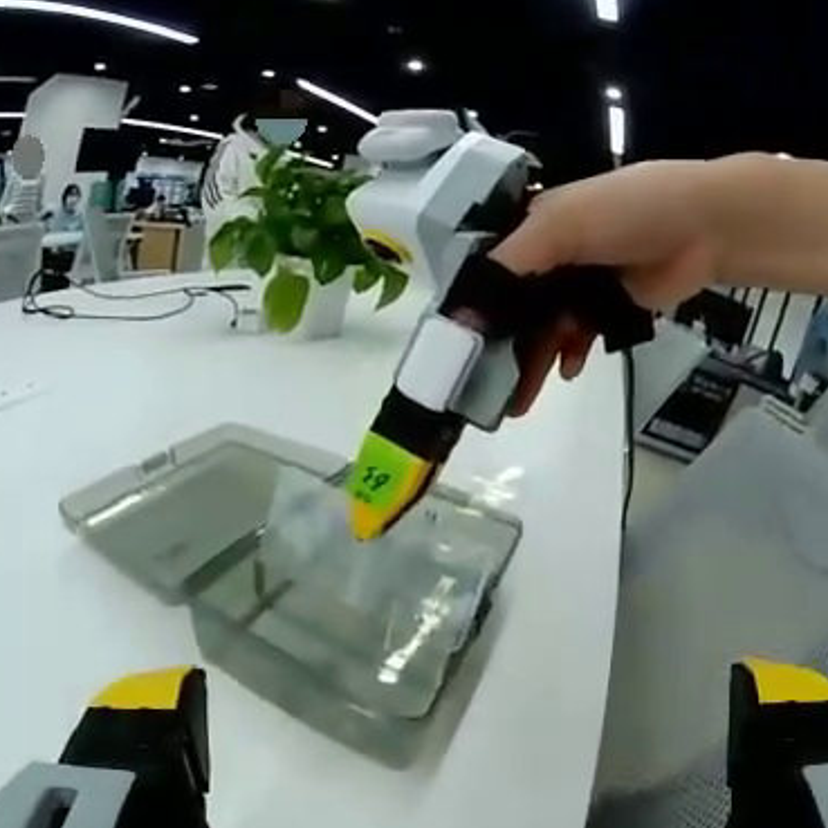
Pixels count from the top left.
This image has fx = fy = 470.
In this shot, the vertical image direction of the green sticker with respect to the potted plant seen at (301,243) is down.
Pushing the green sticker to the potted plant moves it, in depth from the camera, farther
